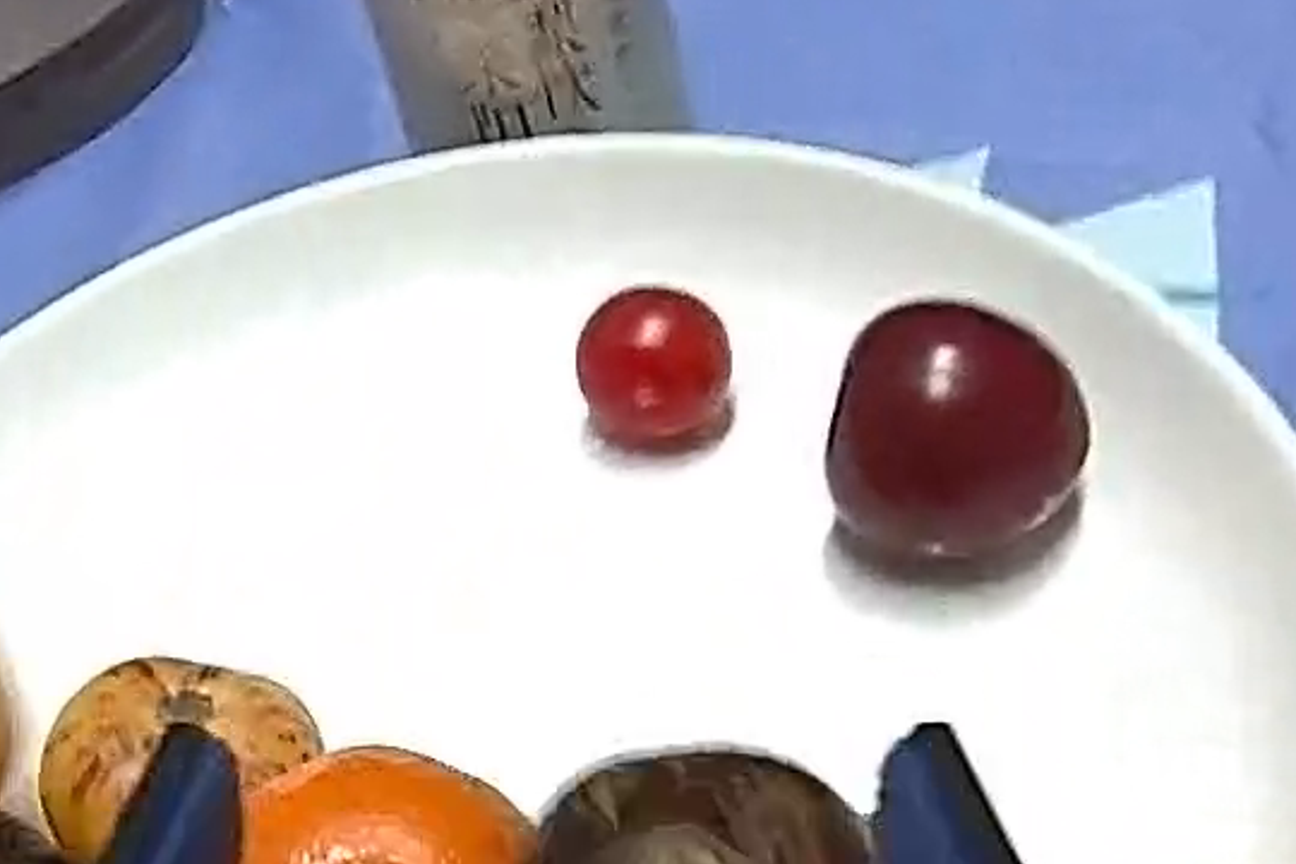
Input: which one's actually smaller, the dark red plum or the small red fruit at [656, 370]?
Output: The small red fruit.
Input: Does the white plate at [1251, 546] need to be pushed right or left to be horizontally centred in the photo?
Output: Left.
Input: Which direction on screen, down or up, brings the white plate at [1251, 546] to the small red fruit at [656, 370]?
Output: Up.
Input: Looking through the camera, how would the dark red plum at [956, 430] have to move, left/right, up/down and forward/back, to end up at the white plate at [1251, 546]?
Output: 4 centimetres right, 2 centimetres down, 1 centimetre back.
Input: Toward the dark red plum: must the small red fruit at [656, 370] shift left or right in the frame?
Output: Right.
